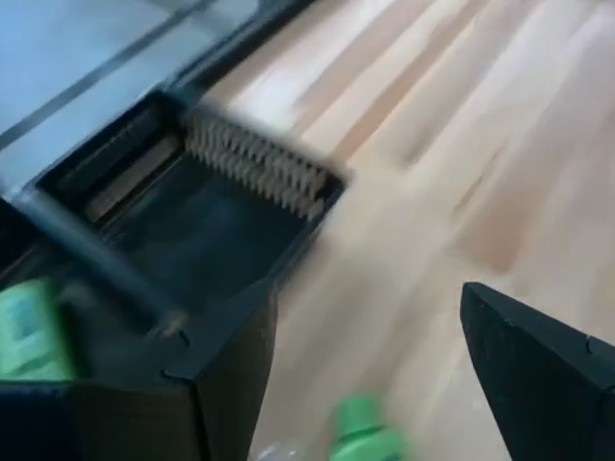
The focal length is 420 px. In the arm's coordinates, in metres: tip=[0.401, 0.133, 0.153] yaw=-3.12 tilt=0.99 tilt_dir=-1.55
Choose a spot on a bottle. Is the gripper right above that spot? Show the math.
Bottle: pixel (368, 442)
Where the gripper would land: (353, 415)
Offset right in the picture ≈ 0.007 m
Offset up in the picture ≈ -0.013 m
Picture right, in the arm's axes = (cos(yaw), sin(yaw)) = (cos(-3.12), sin(-3.12)) = (-1.000, -0.022)
Picture up, in the arm's axes = (-sin(yaw), cos(yaw)) = (0.022, -1.000)
Move = offset right × picture right + offset up × picture up = 0.007 × (-1.000, -0.022) + (-0.013) × (0.022, -1.000) = (-0.007, 0.013) m
New position = tip + move = (0.401, 0.133) + (-0.007, 0.013) = (0.394, 0.146) m
Length of the move = √((-0.007)² + 0.013²) = 0.015 m
Lined up (within 0.02 m)? 0.015 < 0.02, so yes
